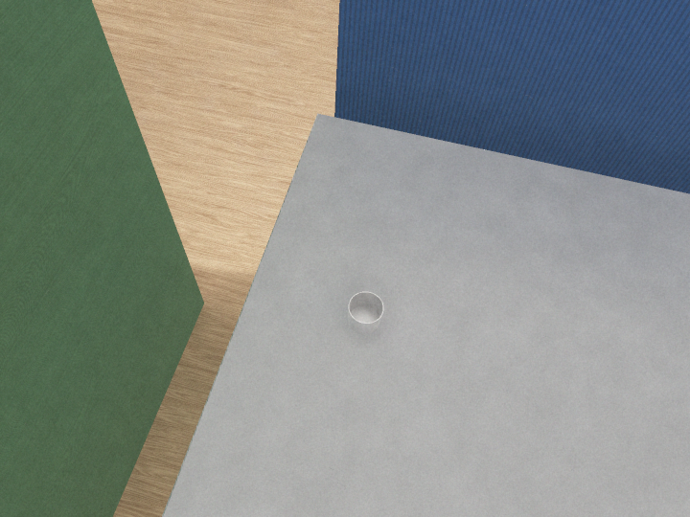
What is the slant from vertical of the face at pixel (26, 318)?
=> 0 degrees
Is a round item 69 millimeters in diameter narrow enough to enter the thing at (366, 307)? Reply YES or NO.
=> NO
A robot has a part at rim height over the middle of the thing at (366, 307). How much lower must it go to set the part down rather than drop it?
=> 34 millimeters
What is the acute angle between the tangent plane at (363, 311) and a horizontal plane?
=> 0 degrees
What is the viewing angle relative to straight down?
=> 31 degrees
